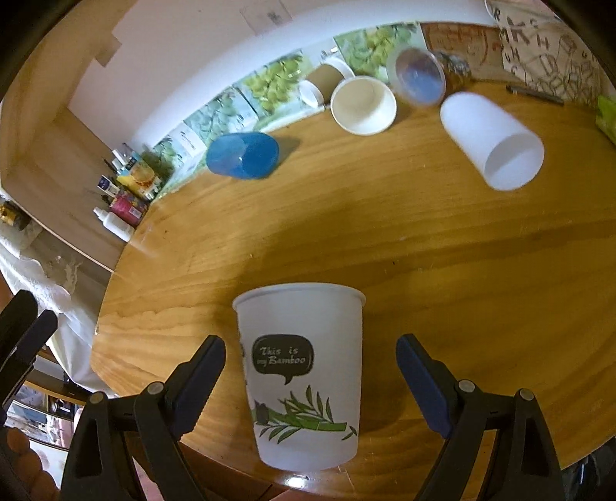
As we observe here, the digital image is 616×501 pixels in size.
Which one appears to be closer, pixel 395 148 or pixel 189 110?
pixel 395 148

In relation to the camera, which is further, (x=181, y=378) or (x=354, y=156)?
(x=354, y=156)

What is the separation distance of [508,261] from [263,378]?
16.3 cm

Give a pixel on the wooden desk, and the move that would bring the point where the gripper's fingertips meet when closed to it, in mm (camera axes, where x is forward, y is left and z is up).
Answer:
(424, 239), offset (25, -79, 60)

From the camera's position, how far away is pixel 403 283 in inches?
5.83

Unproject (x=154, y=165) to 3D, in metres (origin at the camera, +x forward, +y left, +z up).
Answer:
(0.508, 0.443, 0.301)

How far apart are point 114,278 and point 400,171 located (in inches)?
24.36

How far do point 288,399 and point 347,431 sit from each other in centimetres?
3.2

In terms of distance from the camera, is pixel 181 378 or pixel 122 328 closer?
pixel 181 378

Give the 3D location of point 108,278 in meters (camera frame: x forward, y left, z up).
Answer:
(0.457, 0.540, -0.015)

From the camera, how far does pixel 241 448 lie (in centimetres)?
13.9

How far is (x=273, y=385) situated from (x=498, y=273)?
14.8 cm

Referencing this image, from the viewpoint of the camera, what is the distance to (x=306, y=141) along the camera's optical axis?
0.28 m

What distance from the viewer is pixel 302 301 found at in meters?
0.10

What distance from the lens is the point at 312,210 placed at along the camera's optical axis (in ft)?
0.70

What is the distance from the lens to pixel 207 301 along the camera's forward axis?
0.22 m

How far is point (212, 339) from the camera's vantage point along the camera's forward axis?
0.10m

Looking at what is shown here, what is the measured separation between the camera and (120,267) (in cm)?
43.6
